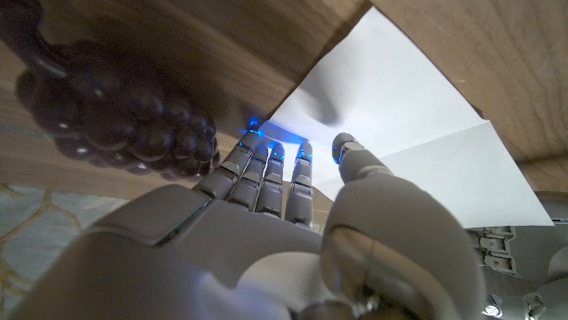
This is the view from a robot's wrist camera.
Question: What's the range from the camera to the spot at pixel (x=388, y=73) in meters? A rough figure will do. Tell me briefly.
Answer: From the lens, the spot at pixel (x=388, y=73) is about 0.12m away.

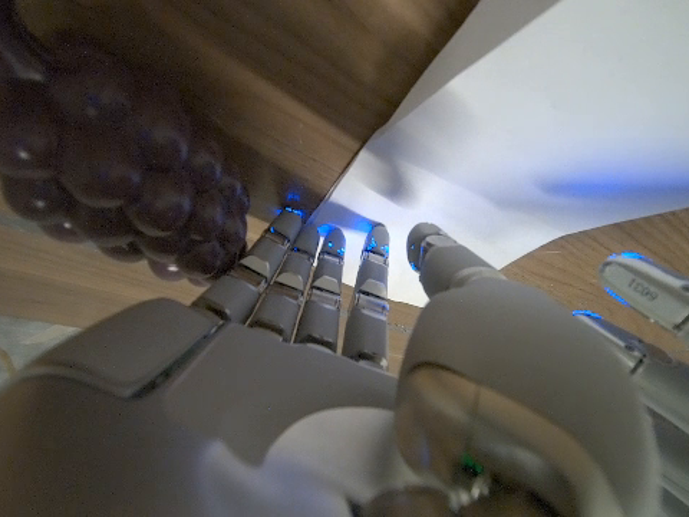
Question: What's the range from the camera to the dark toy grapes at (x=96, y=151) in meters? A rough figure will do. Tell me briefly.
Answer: From the lens, the dark toy grapes at (x=96, y=151) is about 0.08m away.

